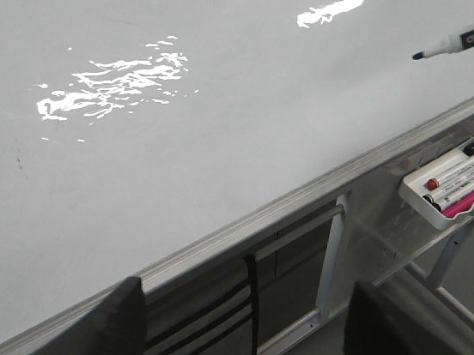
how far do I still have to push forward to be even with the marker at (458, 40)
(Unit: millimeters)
194mm.
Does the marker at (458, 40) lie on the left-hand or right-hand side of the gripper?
Right.
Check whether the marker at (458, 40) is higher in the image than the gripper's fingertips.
Yes.
